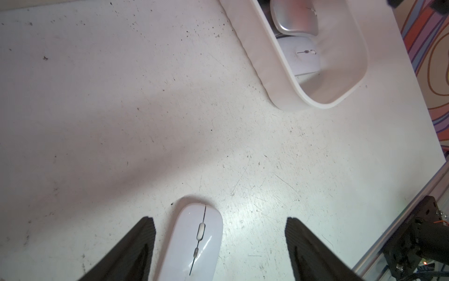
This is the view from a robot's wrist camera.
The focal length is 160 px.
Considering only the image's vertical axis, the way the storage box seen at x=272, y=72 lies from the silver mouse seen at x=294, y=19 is down.
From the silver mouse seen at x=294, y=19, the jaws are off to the left as seen in the photo.
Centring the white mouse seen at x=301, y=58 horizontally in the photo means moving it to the left.
